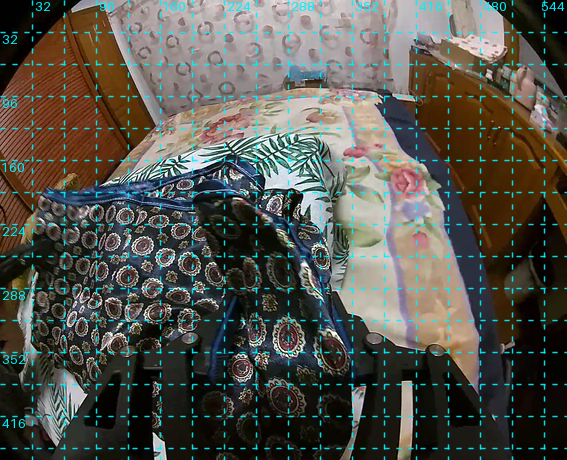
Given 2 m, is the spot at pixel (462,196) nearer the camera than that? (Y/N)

Y

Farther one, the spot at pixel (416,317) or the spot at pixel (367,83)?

the spot at pixel (367,83)

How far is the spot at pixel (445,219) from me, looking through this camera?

0.455 m

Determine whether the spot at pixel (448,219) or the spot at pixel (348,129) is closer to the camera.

the spot at pixel (448,219)

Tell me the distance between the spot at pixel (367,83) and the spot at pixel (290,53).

0.650 m

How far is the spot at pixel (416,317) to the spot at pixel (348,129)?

0.702 m

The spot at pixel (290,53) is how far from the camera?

1.243 m

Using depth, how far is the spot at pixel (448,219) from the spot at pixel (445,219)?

0.011 m

